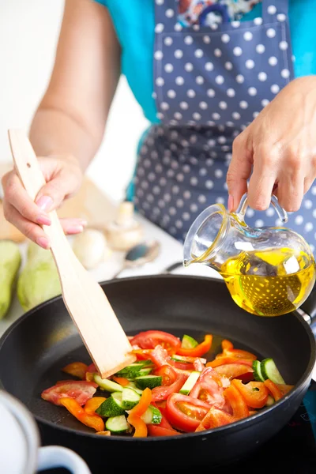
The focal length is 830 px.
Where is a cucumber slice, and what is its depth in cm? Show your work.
Pixel: (111, 406)
Edges: (99, 415), (122, 397)
Size in the image = sqrt((122 - 99)^2 + (415 - 397)^2) = 29 px
Physical size ≈ 2.6 cm
Distance = focal length * physical size / size in the image = 830 * 2.6 / 29 = 74.4 cm
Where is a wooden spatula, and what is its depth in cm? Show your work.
Pixel: (75, 276)
Edges: (11, 129), (118, 369)
Size in the image = sqrt((118 - 11)^2 + (369 - 129)^2) = 263 px
Physical size ≈ 26.9 cm
Distance = focal length * physical size / size in the image = 830 * 26.9 / 263 = 84.9 cm
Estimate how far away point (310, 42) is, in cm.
98.7
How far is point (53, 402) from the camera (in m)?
0.812
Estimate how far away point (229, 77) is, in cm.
103.1
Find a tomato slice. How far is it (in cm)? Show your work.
Pixel: (70, 391)
Edges: (41, 395), (96, 387)
Size in the image = sqrt((96 - 41)^2 + (395 - 387)^2) = 56 px
Physical size ≈ 5.5 cm
Distance = focal length * physical size / size in the image = 830 * 5.5 / 56 = 81.5 cm
